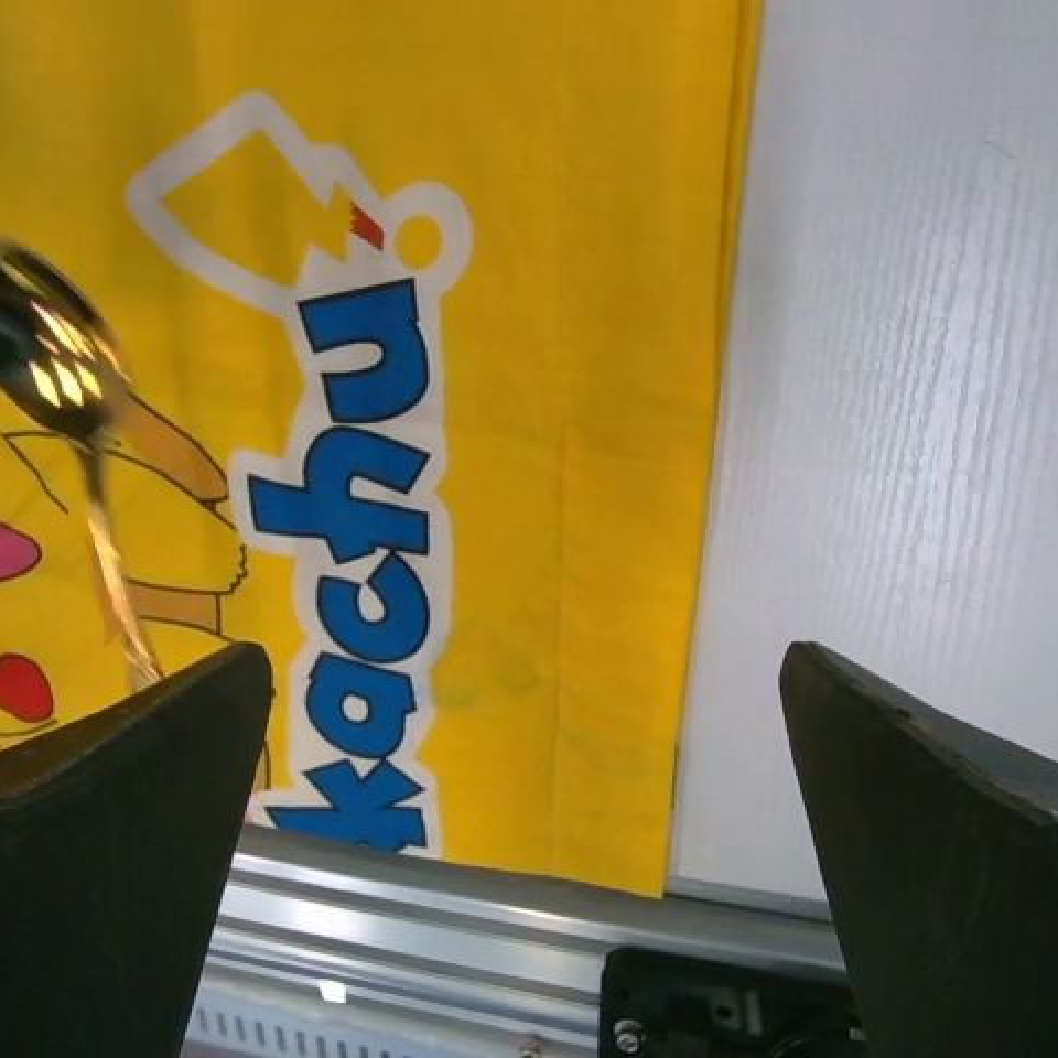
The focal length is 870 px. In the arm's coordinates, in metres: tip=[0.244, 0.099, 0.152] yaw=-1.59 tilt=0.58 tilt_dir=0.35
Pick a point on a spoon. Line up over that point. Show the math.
Spoon: at (71, 386)
Where the gripper would land: (628, 463)
Error right in the picture ~ -0.132 m
Error up in the picture ~ 0.030 m
Picture right, in the arm's axes = (cos(yaw), sin(yaw)) = (cos(-1.59), sin(-1.59)) = (-0.019, -1.000)
Picture up, in the arm's axes = (-sin(yaw), cos(yaw)) = (1.000, -0.019)
Move = error right * picture right + error up * picture up = -0.132 * (-0.019, -1.000) + 0.030 * (1.000, -0.019) = (0.033, 0.131) m
Target = tip + move = (0.244, 0.099) + (0.033, 0.131) = (0.277, 0.230) m
Length of the move = sqrt(0.033**2 + 0.131**2) = 0.135 m
Lined up before moving (within 0.02 m)? 0.135 >= 0.02, so no
